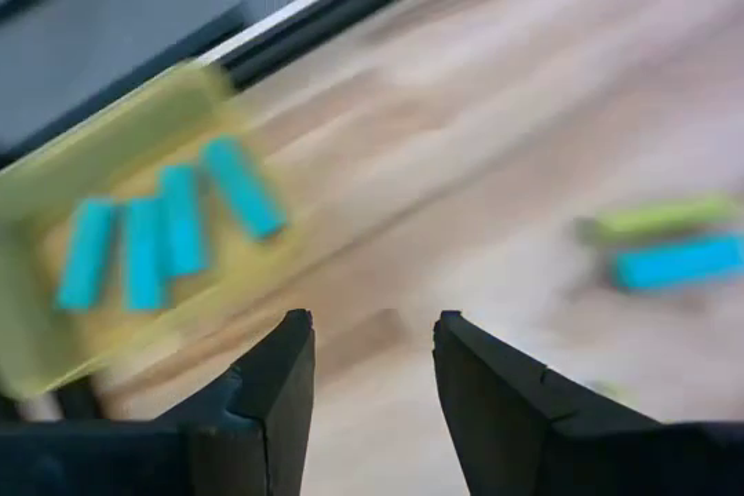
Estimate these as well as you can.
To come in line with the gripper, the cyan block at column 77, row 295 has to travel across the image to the right.
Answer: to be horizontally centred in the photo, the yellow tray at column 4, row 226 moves right.
